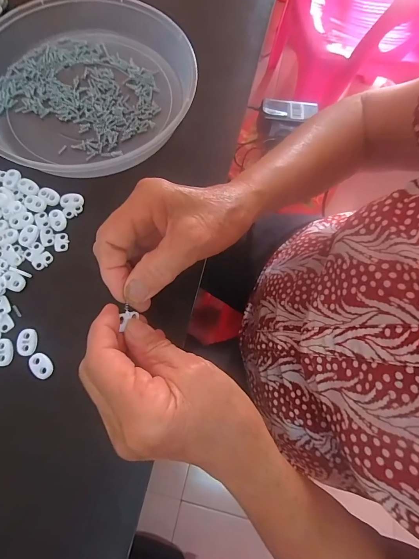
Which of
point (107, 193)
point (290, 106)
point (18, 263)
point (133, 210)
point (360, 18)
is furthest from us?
point (360, 18)

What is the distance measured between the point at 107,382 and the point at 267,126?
724 mm

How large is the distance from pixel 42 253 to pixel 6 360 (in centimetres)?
9.9

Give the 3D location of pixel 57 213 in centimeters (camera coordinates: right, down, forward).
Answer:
(-15.0, -6.5, 29.9)

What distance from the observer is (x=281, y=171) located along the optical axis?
9.73 inches

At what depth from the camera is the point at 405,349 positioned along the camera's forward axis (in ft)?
0.647

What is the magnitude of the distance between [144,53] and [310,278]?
0.333 meters

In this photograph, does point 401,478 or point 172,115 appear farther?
point 172,115

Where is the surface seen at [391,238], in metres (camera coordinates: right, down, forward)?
(0.128, -0.029, 0.221)

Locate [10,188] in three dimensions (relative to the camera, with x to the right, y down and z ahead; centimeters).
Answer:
(-20.0, -9.2, 30.2)

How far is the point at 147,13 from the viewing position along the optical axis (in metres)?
0.341

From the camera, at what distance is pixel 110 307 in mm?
200

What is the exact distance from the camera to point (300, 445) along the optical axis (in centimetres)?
32.0

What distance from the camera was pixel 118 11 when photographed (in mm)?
348

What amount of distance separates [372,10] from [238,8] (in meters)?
0.868

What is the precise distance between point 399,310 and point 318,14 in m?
1.022

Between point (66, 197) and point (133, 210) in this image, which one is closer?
point (133, 210)

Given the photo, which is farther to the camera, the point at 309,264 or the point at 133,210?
the point at 309,264

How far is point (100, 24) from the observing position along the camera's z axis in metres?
0.361

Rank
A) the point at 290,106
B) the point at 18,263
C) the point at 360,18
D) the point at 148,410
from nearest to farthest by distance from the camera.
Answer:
the point at 148,410, the point at 18,263, the point at 290,106, the point at 360,18

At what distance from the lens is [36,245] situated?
0.292 meters

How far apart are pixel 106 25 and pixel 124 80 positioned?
82 millimetres

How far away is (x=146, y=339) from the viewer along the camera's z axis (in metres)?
0.198
